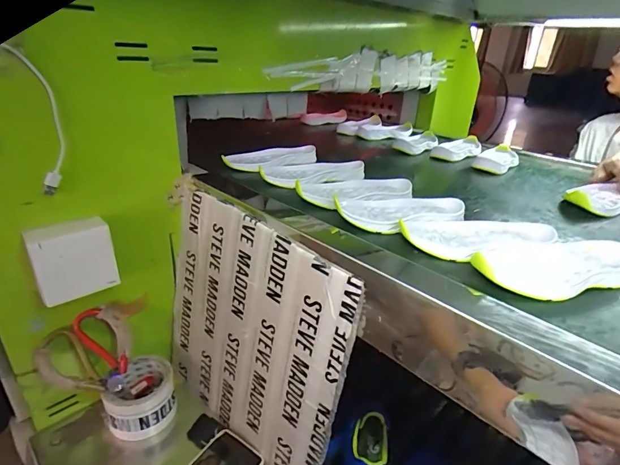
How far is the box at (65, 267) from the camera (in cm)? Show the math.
Edges: (32, 271), (114, 247)
Real span ≈ 10.4 cm
Span in pixels = √((114 - 32)² + (271 - 247)²) = 85 px
Focal length ≈ 380 px
Distance from the camera = focal length × real span / span in pixels = 380 × 10.4 / 85 = 46.5 cm
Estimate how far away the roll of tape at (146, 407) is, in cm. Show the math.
Edges: (138, 356), (138, 441)
Real span ≈ 12.7 cm
Span in pixels = 441 - 356 = 85 px
Distance from the camera = focal length × real span / span in pixels = 380 × 12.7 / 85 = 56.8 cm
